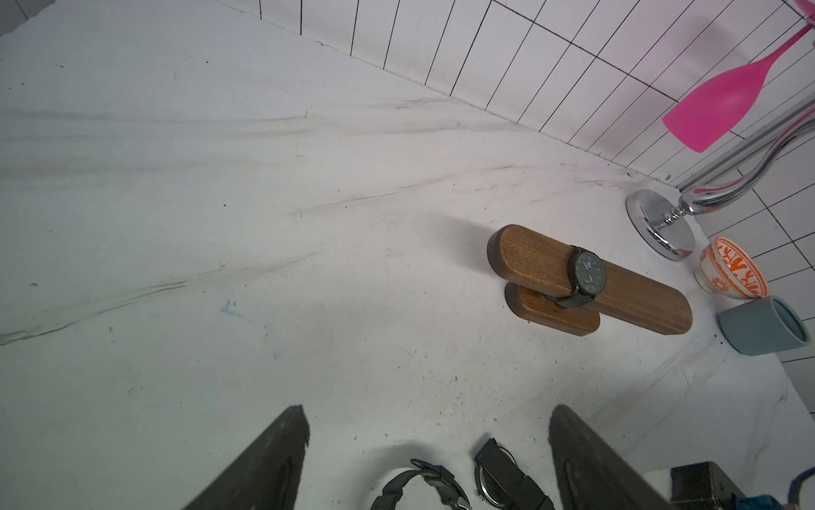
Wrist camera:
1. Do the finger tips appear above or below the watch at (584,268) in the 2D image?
below
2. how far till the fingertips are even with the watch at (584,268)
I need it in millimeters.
174 millimeters
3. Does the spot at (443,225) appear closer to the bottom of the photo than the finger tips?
no
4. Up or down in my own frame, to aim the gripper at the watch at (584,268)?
down
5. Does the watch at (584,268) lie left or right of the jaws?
right
